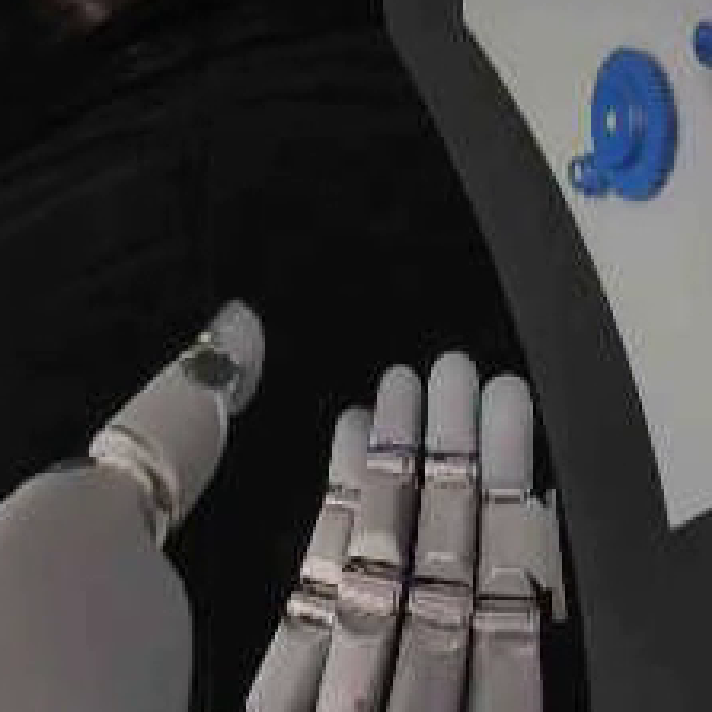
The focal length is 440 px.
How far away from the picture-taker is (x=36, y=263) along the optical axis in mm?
898

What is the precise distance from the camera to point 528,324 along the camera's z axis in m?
0.40

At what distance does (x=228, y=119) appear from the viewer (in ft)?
3.33

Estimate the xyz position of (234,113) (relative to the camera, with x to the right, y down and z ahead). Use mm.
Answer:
(-268, -494, 1023)

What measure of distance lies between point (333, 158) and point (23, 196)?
0.92 metres

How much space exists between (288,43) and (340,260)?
2.201ft

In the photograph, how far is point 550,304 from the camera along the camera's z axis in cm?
35.0

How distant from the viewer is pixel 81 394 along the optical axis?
0.72 metres

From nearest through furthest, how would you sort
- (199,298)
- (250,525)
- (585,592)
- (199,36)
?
(585,592) → (250,525) → (199,298) → (199,36)

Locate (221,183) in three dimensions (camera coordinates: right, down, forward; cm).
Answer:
(-27.5, -31.3, 91.9)

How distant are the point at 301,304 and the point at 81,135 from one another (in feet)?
2.97

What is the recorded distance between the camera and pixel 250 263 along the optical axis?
81.3cm

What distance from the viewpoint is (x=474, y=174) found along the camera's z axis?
1.537ft

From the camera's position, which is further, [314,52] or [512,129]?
[314,52]

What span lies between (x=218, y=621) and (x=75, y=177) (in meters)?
1.04

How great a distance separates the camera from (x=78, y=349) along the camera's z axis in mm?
771

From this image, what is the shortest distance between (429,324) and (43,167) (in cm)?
117.2

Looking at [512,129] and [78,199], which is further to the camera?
[78,199]

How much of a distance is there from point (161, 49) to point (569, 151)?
120.6cm

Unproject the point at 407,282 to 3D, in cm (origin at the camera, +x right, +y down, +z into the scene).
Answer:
(8.9, -10.2, 77.2)

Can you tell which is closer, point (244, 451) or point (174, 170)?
point (244, 451)

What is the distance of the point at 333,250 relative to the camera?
0.81m

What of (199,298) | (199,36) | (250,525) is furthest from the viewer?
(199,36)
